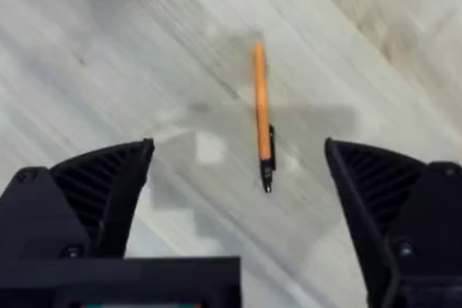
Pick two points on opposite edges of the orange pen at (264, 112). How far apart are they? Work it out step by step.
Physical span: about 14.6 cm
Edge pixels: (259, 42), (270, 192)
Span in pixels = sqrt((270 - 259)^2 + (192 - 42)^2) = 150 px
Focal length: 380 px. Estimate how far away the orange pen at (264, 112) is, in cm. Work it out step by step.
Distance = focal length * physical span / span in pixels = 380 * 14.6 / 150 = 37.0 cm
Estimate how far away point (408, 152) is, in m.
0.39
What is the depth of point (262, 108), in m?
0.37
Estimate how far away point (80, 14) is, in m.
0.36
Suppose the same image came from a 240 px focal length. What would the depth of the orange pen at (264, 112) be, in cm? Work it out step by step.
Distance = focal length * physical span / span in pixels = 240 * 14.6 / 150 = 23.4 cm
